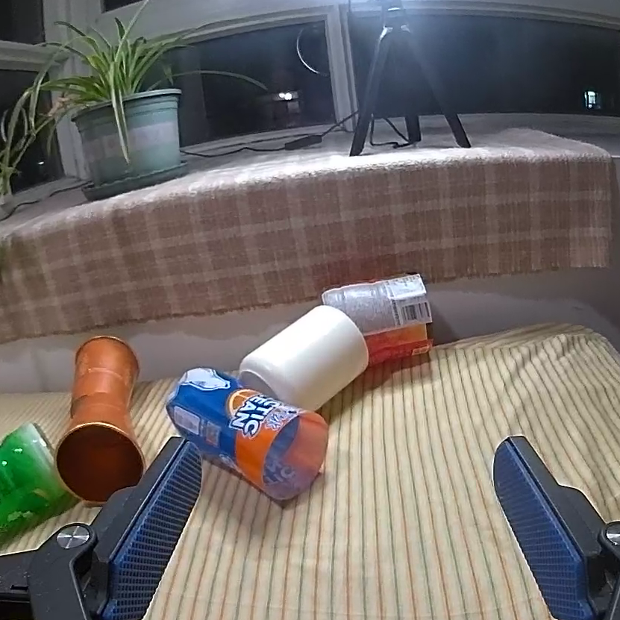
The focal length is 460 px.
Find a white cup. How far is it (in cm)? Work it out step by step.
Position in the image: (304, 354)
Opposite edges: (282, 330), (331, 398)
Size in the image = sqrt((331 - 282)^2 + (398 - 330)^2) = 84 px
Physical size ≈ 7.0 cm
Distance from the camera = focal length * physical size / size in the image = 460 * 7.0 / 84 = 38.3 cm
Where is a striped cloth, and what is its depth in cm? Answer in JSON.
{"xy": [394, 608], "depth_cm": 21.8}
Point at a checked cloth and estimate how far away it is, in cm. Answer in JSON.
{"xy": [283, 226], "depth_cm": 42.9}
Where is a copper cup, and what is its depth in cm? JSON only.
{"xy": [98, 421], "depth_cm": 29.4}
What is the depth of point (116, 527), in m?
0.076
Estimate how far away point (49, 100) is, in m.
0.909
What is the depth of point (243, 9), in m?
0.917
